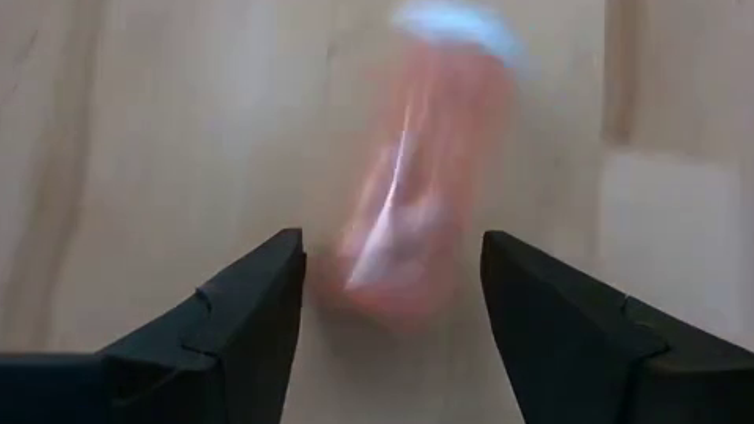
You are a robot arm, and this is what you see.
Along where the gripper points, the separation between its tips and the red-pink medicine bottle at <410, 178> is 1.7 cm.
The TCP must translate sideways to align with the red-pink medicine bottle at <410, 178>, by 0.3 cm to the right.
